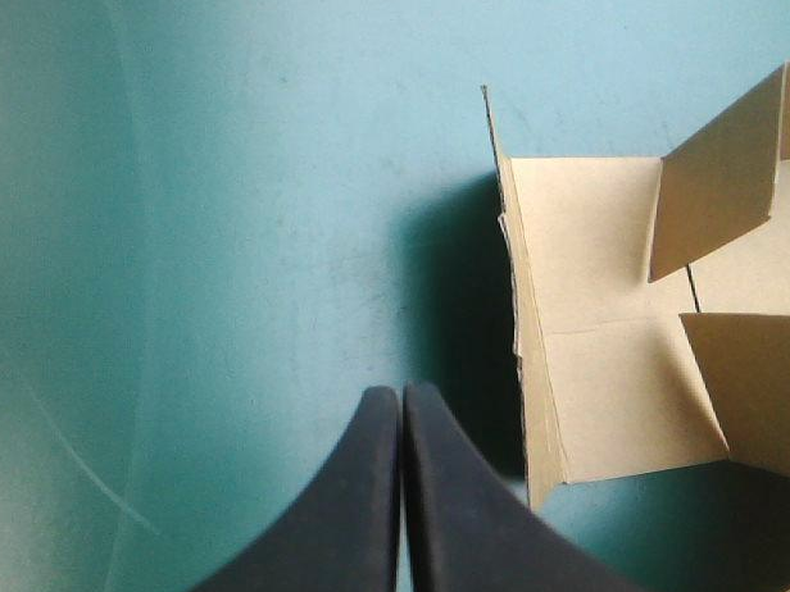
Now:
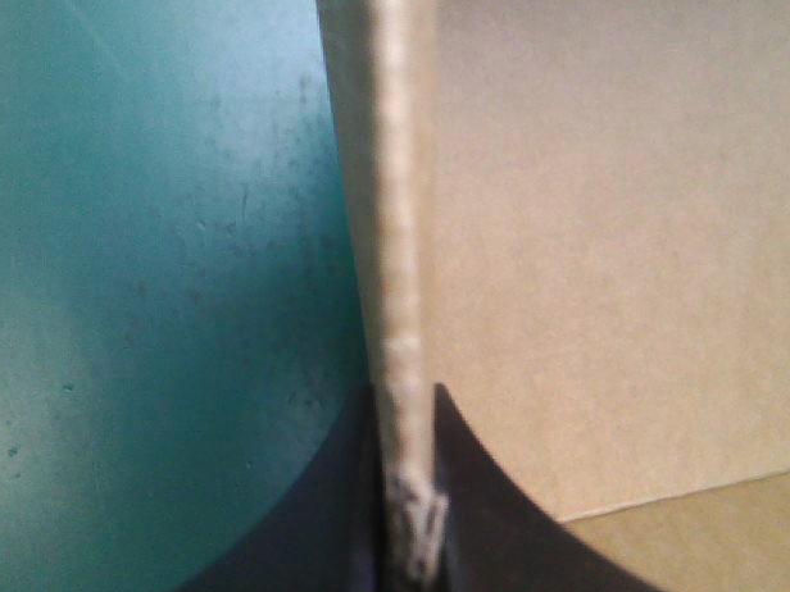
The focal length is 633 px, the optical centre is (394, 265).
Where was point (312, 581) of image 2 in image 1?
on the gripper
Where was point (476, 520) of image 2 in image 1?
on the gripper
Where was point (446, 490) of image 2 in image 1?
on the gripper
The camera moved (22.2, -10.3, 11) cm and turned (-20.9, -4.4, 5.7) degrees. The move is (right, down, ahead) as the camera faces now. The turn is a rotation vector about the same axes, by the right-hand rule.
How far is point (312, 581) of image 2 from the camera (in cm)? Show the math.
In image 1: it moves with the camera, so can't triangulate
Depth: about 6.2 cm
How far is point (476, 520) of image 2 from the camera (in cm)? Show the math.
In image 1: it moves with the camera, so can't triangulate
Depth: about 7.3 cm
